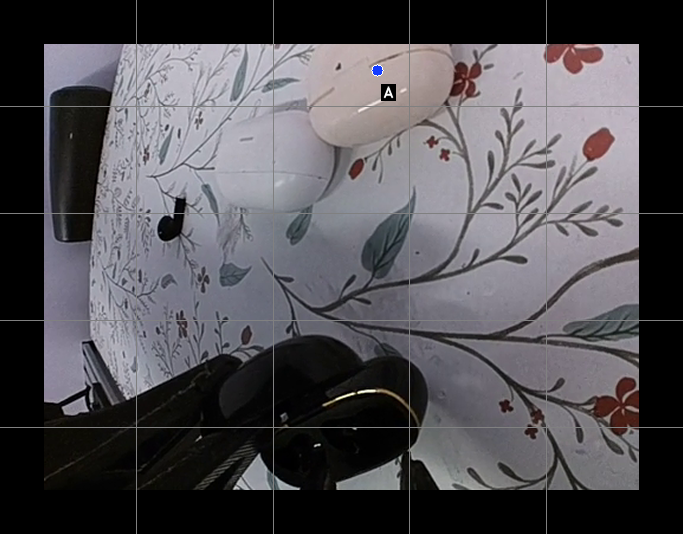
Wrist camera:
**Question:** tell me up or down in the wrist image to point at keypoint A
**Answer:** Up.

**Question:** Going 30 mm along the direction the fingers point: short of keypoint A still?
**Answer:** Yes.

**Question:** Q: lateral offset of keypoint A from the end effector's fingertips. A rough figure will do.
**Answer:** Right by 3 mm.

